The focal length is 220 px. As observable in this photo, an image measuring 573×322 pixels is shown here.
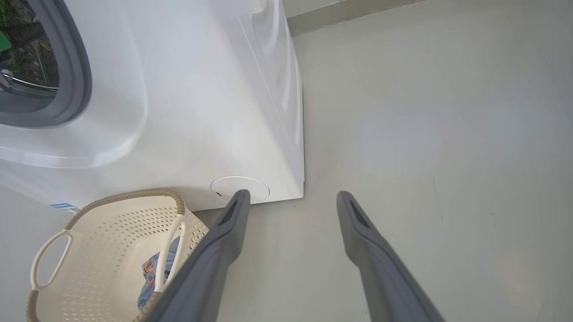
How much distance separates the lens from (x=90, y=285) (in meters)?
0.414

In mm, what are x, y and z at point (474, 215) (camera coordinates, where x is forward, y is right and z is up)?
(336, 295, -90)

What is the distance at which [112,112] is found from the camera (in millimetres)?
278

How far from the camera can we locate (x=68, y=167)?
1.161ft

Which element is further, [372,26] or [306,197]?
[372,26]

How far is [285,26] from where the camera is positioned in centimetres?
49.5

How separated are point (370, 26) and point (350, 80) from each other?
0.303 metres

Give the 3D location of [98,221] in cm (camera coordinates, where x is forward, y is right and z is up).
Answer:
(44.1, -39.6, -13.2)

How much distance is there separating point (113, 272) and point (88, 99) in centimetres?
40.7

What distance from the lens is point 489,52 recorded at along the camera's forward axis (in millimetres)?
527

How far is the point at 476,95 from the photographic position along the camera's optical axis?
1.526ft

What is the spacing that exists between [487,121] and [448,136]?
0.082m

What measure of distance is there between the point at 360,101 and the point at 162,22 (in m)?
0.482

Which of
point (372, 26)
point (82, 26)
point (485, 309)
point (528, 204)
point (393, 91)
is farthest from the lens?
point (372, 26)

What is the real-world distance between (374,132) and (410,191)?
0.509 feet

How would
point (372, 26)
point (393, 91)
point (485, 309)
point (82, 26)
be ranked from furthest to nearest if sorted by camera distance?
point (372, 26) → point (393, 91) → point (485, 309) → point (82, 26)

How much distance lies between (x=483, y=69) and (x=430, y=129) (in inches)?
9.12

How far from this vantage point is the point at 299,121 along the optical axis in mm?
496

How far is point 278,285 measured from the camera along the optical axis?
1.194ft

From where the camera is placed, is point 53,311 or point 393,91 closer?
point 53,311

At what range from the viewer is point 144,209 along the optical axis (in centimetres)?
43.1

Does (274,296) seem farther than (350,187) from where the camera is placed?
No

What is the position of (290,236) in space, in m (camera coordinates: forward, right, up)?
(0.407, 0.006, -0.146)
